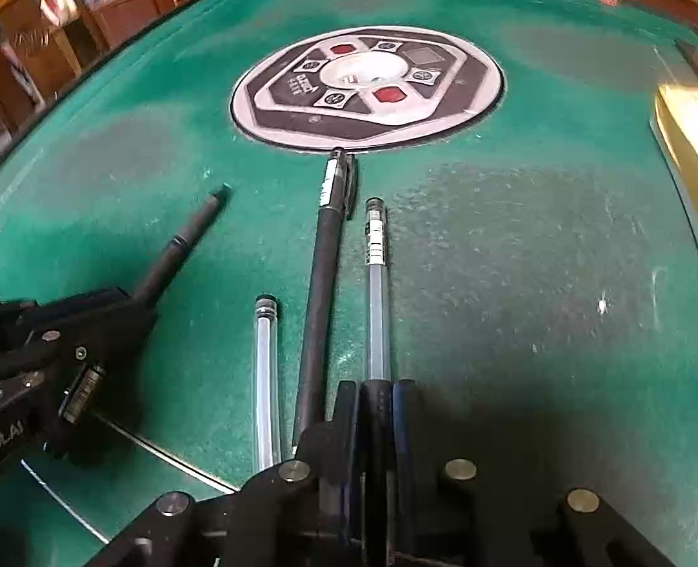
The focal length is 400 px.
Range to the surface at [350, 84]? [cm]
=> Approximately 24.4 cm.
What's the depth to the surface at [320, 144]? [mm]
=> Approximately 210 mm.
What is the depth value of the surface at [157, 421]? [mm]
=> Approximately 134 mm.
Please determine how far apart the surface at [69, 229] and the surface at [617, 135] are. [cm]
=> Approximately 35.2 cm.
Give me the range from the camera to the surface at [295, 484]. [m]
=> Approximately 0.075 m.
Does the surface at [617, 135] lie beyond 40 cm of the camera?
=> No.
